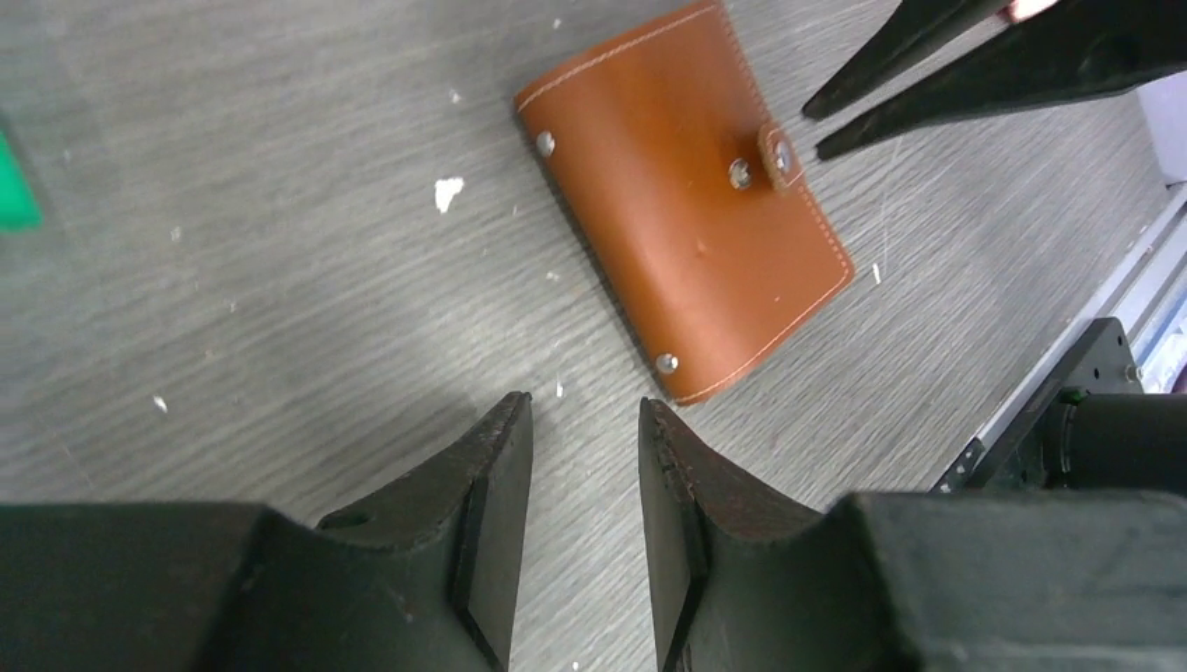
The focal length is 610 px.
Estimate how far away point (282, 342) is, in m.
0.14
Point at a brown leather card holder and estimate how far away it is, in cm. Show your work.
Location: (661, 140)
Endpoints: (611, 40), (772, 349)
Size in pixels = √((772 − 611)² + (349 − 40)²) = 348 px
True size ≈ 10.2 cm
Distance from the camera = focal length × true size / size in pixels = 610 × 10.2 / 348 = 17.9 cm
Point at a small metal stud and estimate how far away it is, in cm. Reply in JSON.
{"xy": [665, 363], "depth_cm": 18.3}
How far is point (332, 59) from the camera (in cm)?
15.1
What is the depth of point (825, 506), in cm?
22.8
